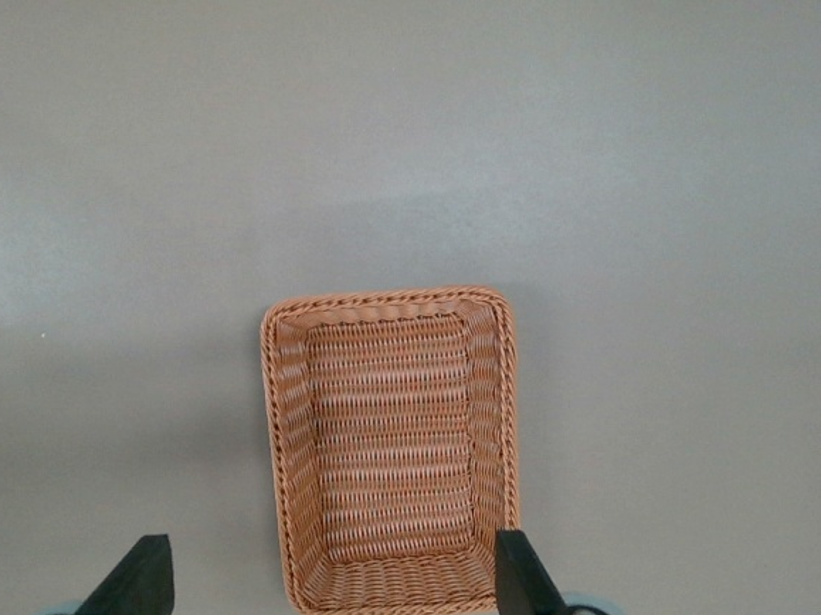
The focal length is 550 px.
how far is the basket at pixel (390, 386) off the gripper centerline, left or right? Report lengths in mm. right 37
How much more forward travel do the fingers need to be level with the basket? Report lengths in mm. 428
